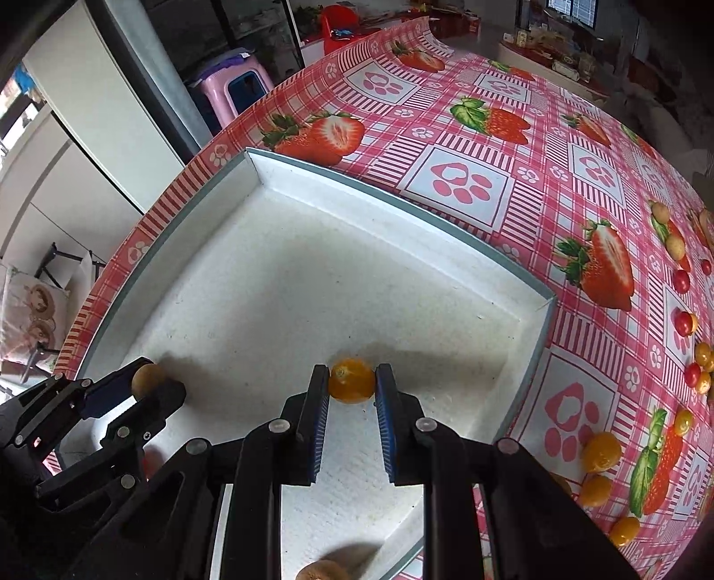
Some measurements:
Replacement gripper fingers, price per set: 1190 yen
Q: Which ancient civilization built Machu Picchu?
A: The Inca
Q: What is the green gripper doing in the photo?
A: The gripper is black, not green, and it has a small orange fruit between its fingers.
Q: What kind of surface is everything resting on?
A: It is a table covered with a pink and white checked cloth printed with strawberries and paw prints.
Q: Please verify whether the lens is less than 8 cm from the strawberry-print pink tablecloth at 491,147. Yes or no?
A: No.
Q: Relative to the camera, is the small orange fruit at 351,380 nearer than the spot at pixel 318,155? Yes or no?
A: Yes.
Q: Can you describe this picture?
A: A black two-fingered gripper holds a small round orange fruit over a white tray, with more small fruits scattered on the patterned tablecloth to the right.
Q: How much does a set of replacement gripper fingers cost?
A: A set costs 1190 yen.
